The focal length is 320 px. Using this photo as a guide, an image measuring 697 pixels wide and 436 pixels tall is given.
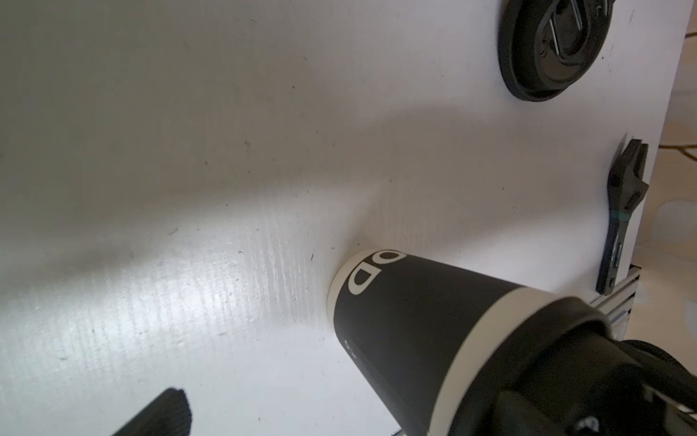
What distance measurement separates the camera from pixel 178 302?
0.147 metres

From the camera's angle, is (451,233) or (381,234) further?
(451,233)

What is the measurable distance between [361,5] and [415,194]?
10.7 cm

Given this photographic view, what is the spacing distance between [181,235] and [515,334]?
0.138 m

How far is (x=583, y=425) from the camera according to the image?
96 mm

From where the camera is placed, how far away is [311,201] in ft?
0.571

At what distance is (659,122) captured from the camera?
1.421 feet

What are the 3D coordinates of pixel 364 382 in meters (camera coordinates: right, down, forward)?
(0.011, 0.111, 0.226)

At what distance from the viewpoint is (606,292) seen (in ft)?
1.427

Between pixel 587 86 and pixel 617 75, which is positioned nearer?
pixel 587 86

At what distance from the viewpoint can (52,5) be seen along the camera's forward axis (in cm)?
10.7

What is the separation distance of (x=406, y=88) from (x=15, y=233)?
0.191 m

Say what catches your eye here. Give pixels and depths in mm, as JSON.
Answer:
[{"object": "table", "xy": [134, 141], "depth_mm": 126}, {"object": "takeout coffee", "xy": [406, 330], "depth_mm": 132}]

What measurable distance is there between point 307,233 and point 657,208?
1.997 feet

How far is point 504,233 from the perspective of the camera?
0.285 meters

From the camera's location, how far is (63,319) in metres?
0.124

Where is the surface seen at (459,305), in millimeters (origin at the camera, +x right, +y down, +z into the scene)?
(43, 32, 124)

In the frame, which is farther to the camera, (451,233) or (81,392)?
(451,233)
